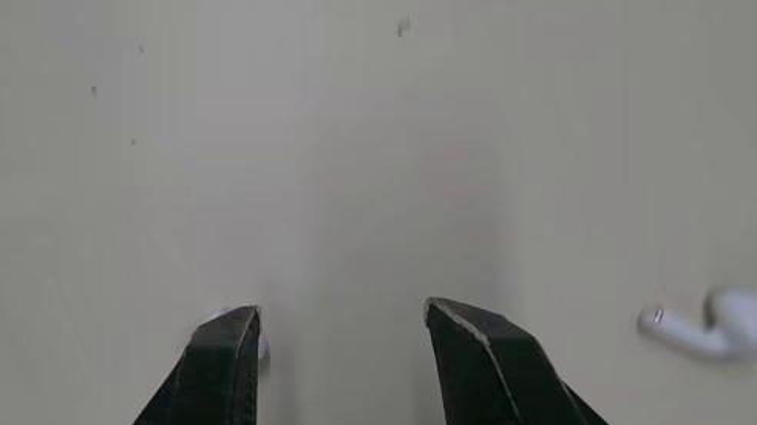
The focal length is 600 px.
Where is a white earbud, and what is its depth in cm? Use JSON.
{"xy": [743, 329], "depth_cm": 14.2}
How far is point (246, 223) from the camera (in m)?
0.136
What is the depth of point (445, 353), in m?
0.090
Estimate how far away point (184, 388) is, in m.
0.072
